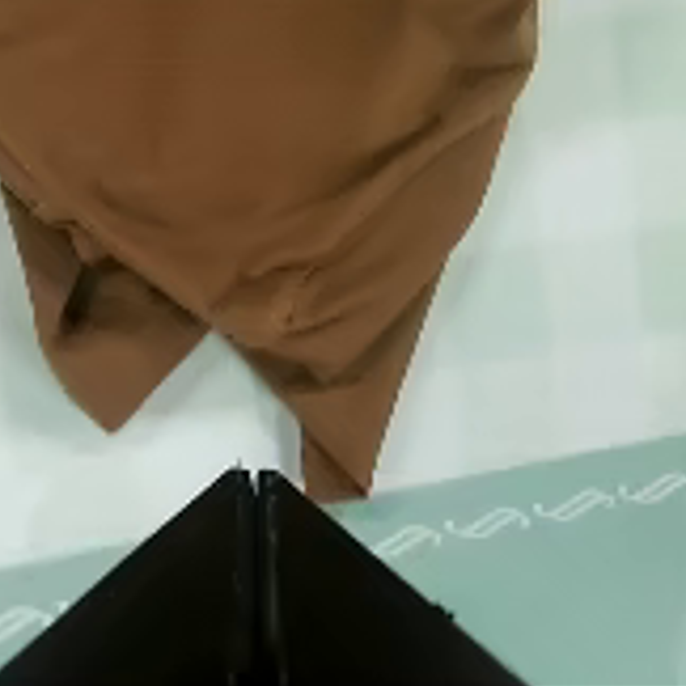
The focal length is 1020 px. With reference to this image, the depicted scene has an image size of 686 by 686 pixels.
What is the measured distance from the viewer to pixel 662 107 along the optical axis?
392 millimetres

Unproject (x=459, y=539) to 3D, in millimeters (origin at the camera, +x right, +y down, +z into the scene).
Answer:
(43, 72, 376)

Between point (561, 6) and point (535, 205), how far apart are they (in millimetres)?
73

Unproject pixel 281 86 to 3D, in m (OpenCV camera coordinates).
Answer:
(-0.020, -0.085, 0.338)

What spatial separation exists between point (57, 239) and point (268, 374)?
85 mm

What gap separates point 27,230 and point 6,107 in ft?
0.129

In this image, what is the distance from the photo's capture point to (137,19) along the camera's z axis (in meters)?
0.322

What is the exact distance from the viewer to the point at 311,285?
13.67 inches

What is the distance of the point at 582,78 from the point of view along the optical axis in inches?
15.06

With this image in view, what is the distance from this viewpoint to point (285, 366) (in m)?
0.352

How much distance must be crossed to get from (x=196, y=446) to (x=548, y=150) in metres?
0.168

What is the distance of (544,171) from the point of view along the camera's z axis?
38.0cm

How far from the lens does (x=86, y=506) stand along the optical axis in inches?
13.39

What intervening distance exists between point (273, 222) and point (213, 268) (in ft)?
0.083

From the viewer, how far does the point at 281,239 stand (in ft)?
1.122

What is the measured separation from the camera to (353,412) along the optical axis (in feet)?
1.172

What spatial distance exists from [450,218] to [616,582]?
0.504ft

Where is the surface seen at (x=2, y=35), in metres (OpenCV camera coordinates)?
(-0.106, -0.096, 0.311)
